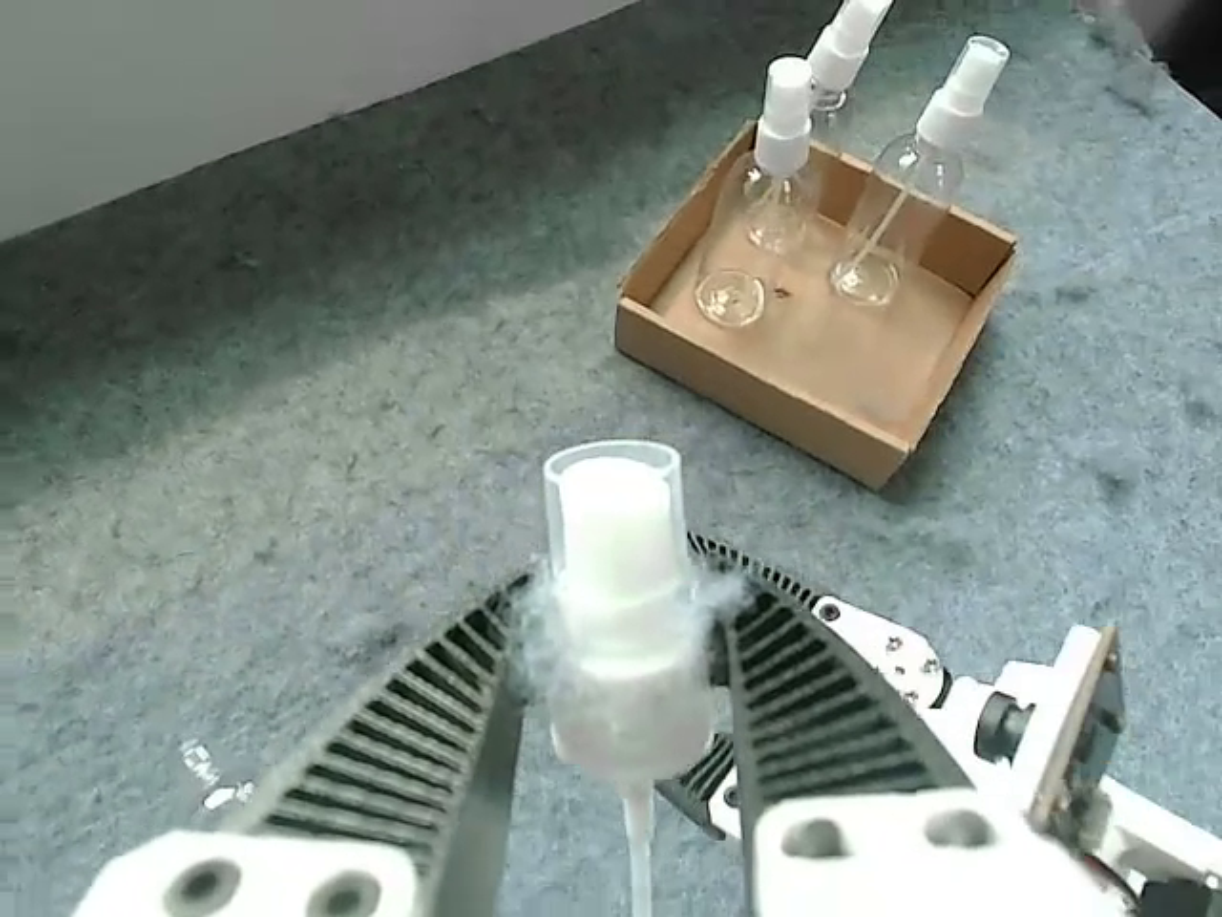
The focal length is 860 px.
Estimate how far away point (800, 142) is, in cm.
36.3
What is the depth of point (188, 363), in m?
0.426
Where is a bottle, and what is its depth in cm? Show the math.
Position in the image: (909, 191)
Endpoints: (854, 301), (986, 36)
Apparent span = √((986 − 854)² + (301 − 36)²) = 296 px
Physical span ≈ 14.6 cm
Distance from the camera = focal length × physical span / apparent span = 860 × 14.6 / 296 = 42.4 cm
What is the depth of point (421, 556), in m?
0.389
